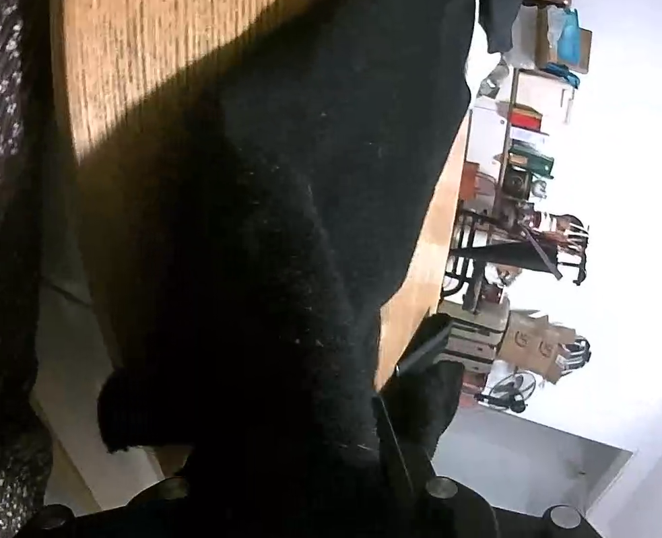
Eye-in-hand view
What is the direct line distance between the surface at (608, 129) and the surface at (576, 306), in m?
In the real scene, the surface at (608, 129) and the surface at (576, 306) are separated by 1.32 metres, point to point.
Find the distance between the surface at (576, 306) and the camera. In m, please.
The depth of the surface at (576, 306) is 2.75 metres.
Estimate the camera's range to the surface at (608, 129). In m, please.
The surface at (608, 129) sits 2.19 metres from the camera.
Camera distance of the surface at (491, 295), in m?
Measured from the camera, the surface at (491, 295) is 2.85 metres away.
Depth of the surface at (518, 286) from the viewer, in m?
The depth of the surface at (518, 286) is 2.92 metres.
Quick one: depth of the surface at (495, 289), in m?
Looking through the camera, the surface at (495, 289) is about 2.82 metres away.
How far away from the viewer does the surface at (596, 155) sit, in m?
The depth of the surface at (596, 155) is 2.30 metres.
